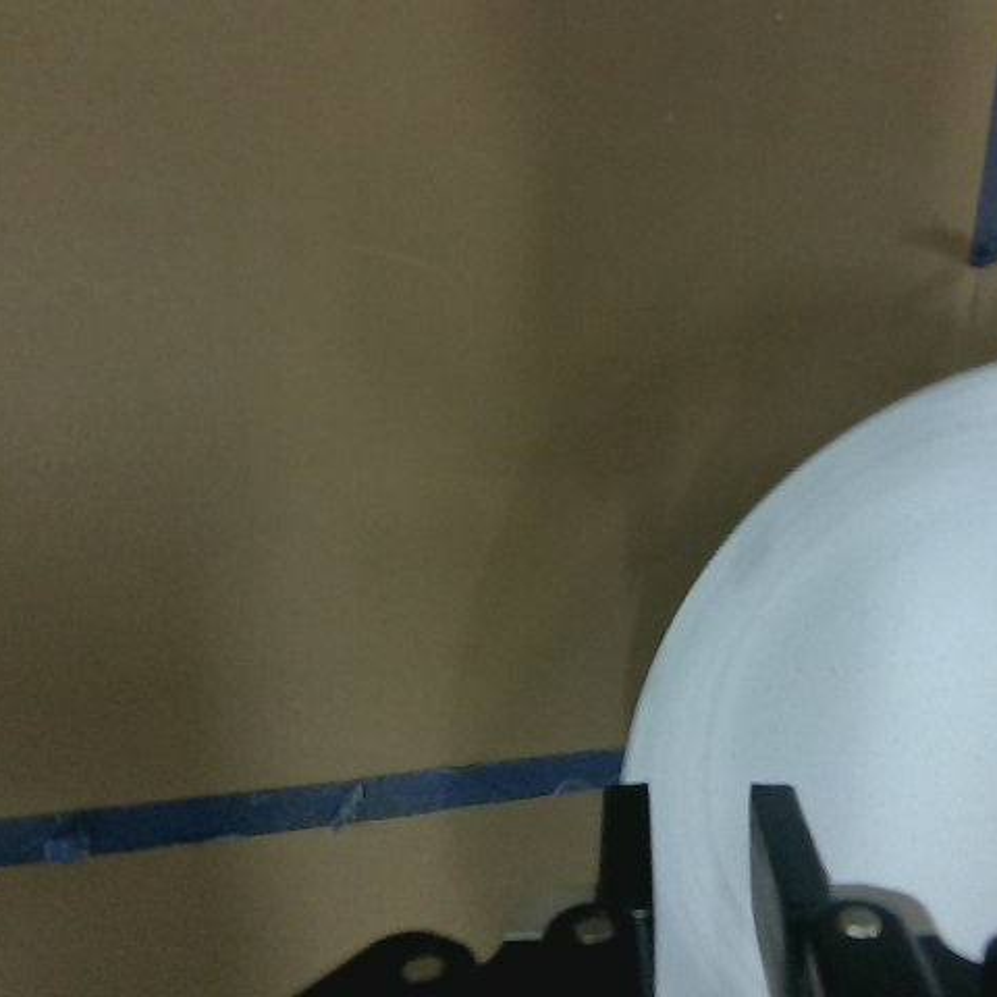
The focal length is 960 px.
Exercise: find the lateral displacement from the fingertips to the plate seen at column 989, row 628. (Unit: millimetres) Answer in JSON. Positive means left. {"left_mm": -76}
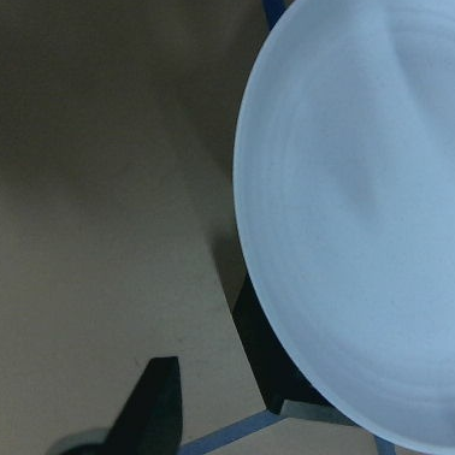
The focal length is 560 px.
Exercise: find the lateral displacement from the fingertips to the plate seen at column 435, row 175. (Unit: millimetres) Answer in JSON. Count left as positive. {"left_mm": -48}
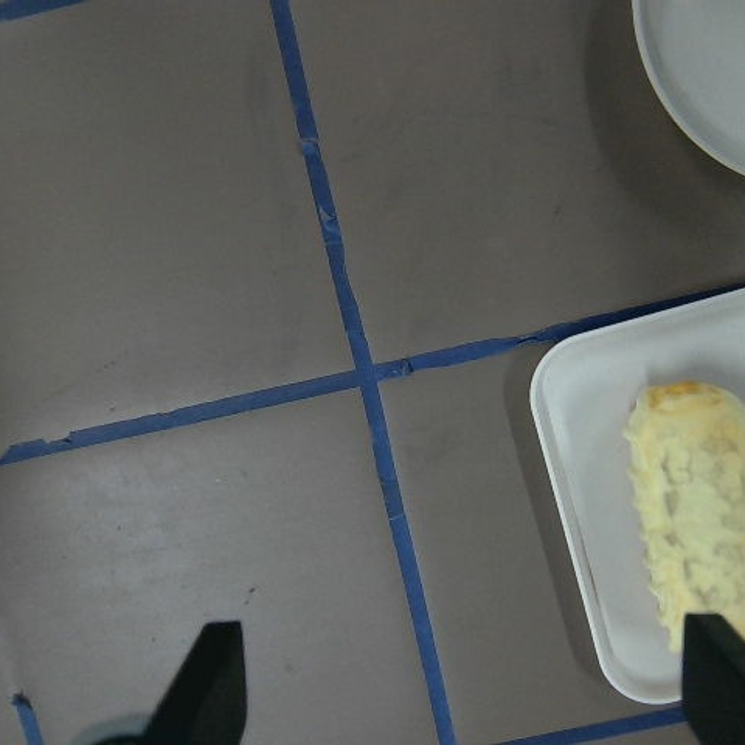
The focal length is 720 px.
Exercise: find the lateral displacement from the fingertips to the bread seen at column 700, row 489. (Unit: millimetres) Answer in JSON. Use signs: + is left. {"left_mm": -140}
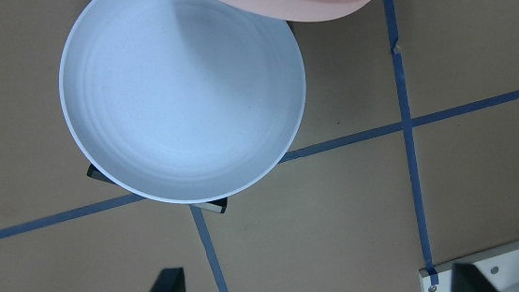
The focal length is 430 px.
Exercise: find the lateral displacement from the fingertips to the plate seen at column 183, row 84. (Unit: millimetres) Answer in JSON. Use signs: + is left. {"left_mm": 105}
